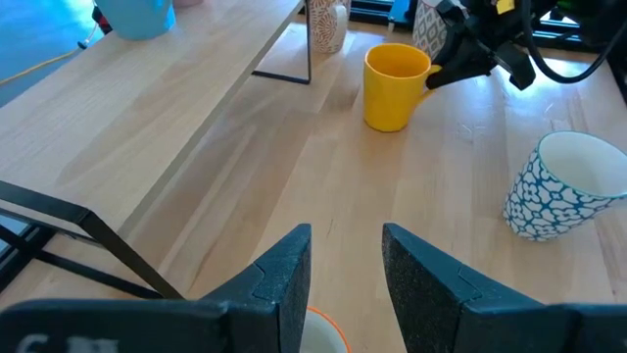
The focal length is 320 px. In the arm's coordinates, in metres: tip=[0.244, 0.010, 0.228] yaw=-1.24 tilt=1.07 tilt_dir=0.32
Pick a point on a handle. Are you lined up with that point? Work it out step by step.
Handle: at (436, 68)
Going straight down, the gripper lands at: (328, 344)
Gap right in the picture ≈ 0.157 m
Gap up in the picture ≈ 0.343 m
Picture right, in the arm's axes = (cos(yaw), sin(yaw)) = (cos(-1.24), sin(-1.24)) = (0.325, -0.946)
Picture up, in the arm's axes = (-sin(yaw), cos(yaw)) = (0.946, 0.325)
Move = gap right · picture right + gap up · picture up = 0.157 · (0.325, -0.946) + 0.343 · (0.946, 0.325) = (0.376, -0.037) m
Target = tip + move = (0.244, 0.010) + (0.376, -0.037) = (0.620, -0.027) m
Distance to move = √(0.376² + (-0.037)²) = 0.378 m
Lined up (within 0.02 m)? 0.378 ≥ 0.02, so no
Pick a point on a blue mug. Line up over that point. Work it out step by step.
Blue mug: at (140, 19)
Going straight down, the gripper lands at: (328, 344)
Gap right in the picture ≈ -0.205 m
Gap up in the picture ≈ 0.311 m
Picture right, in the arm's axes = (cos(yaw), sin(yaw)) = (cos(-1.24), sin(-1.24)) = (0.325, -0.946)
Picture up, in the arm's axes = (-sin(yaw), cos(yaw)) = (0.946, 0.325)
Move = gap right · picture right + gap up · picture up = -0.205 · (0.325, -0.946) + 0.311 · (0.946, 0.325) = (0.228, 0.295) m
Target = tip + move = (0.244, 0.010) + (0.228, 0.295) = (0.472, 0.305) m
Distance to move = √(0.228² + 0.295²) = 0.373 m
Lined up before the move (within 0.02 m)? 0.373 ≥ 0.02, so no
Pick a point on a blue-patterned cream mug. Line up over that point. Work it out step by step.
Blue-patterned cream mug: at (589, 161)
Going straight down, the gripper lands at: (328, 344)
Gap right in the picture ≈ 0.273 m
Gap up in the picture ≈ 0.169 m
Picture right, in the arm's axes = (cos(yaw), sin(yaw)) = (cos(-1.24), sin(-1.24)) = (0.325, -0.946)
Picture up, in the arm's axes = (-sin(yaw), cos(yaw)) = (0.946, 0.325)
Move = gap right · picture right + gap up · picture up = 0.273 · (0.325, -0.946) + 0.169 · (0.946, 0.325) = (0.249, -0.203) m
Target = tip + move = (0.244, 0.010) + (0.249, -0.203) = (0.493, -0.193) m
Distance to move = √(0.249² + (-0.203)²) = 0.321 m
Lined up before the move (within 0.02 m)? 0.321 ≥ 0.02, so no
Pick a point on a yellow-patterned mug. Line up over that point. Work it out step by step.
Yellow-patterned mug: at (399, 68)
Going straight down, the gripper lands at: (328, 344)
Gap right in the picture ≈ 0.115 m
Gap up in the picture ≈ 0.375 m
Picture right, in the arm's axes = (cos(yaw), sin(yaw)) = (cos(-1.24), sin(-1.24)) = (0.325, -0.946)
Picture up, in the arm's axes = (-sin(yaw), cos(yaw)) = (0.946, 0.325)
Move = gap right · picture right + gap up · picture up = 0.115 · (0.325, -0.946) + 0.375 · (0.946, 0.325) = (0.392, 0.013) m
Target = tip + move = (0.244, 0.010) + (0.392, 0.013) = (0.636, 0.023) m
Distance to move = √(0.392² + 0.013²) = 0.392 m
Lined up before the move (within 0.02 m)? 0.392 ≥ 0.02, so no
